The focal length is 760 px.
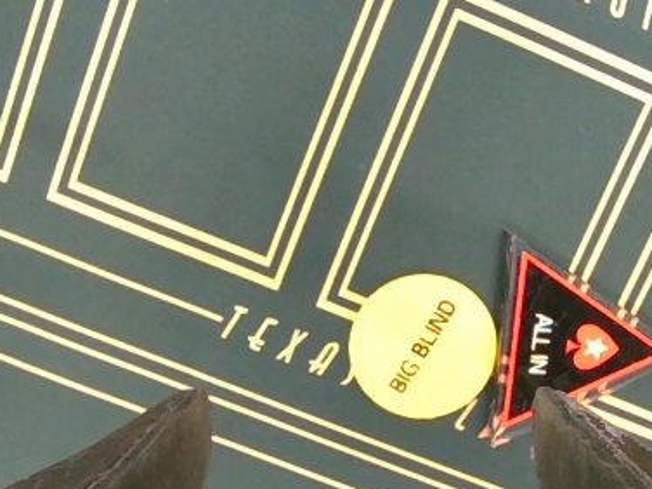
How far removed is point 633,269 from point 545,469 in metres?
0.12

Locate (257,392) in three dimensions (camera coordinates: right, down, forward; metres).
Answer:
(-0.023, 0.050, 0.251)

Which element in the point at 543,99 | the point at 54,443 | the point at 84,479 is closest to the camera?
the point at 84,479

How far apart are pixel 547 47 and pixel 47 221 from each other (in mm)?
166

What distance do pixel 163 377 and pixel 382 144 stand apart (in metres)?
0.10

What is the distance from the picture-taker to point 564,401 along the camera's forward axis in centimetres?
13.4

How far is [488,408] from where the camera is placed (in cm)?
24.7

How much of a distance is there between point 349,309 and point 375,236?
25 mm

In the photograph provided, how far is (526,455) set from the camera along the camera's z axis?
0.815ft

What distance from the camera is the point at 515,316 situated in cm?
23.7

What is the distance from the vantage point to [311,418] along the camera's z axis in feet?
0.82

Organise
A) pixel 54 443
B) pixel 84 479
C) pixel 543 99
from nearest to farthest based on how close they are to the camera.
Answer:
pixel 84 479
pixel 543 99
pixel 54 443

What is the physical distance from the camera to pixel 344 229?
24.3 cm

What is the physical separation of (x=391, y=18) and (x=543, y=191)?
0.07 m

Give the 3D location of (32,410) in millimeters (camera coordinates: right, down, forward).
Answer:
(-99, 56, 256)

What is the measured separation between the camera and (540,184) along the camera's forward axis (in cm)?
23.8

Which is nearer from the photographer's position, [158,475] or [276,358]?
[158,475]

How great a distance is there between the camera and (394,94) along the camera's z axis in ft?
0.78

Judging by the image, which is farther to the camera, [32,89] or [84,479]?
[32,89]

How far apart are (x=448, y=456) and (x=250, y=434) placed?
0.222 ft

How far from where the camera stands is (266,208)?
243mm

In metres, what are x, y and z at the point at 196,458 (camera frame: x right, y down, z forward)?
(-0.024, 0.039, 0.136)

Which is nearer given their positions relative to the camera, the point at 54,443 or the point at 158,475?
the point at 158,475
